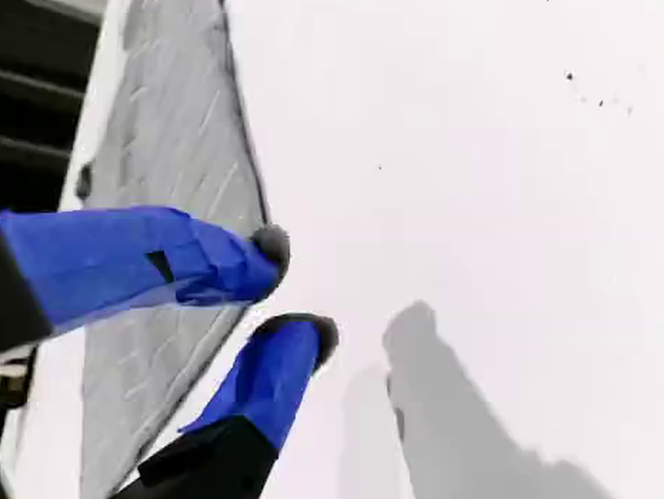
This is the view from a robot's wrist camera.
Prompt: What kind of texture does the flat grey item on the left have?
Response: A quilted-looking pattern of lines

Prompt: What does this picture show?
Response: It shows a gripper's two blue-wrapped fingers over a white surface, next to a grey textured piece that looks like cloth.

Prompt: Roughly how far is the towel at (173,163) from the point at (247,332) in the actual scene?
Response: They're about 154 mm apart.

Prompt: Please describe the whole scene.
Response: Two gripper fingers wrapped in blue, with dark tips, reach in from the left and bottom over a plain white surface. A grey, textured, cloth-like piece lies on the left, partly behind the fingers. A soft grey shadow falls on the white surface at the lower right, and there are a few small dark specks near the top right.

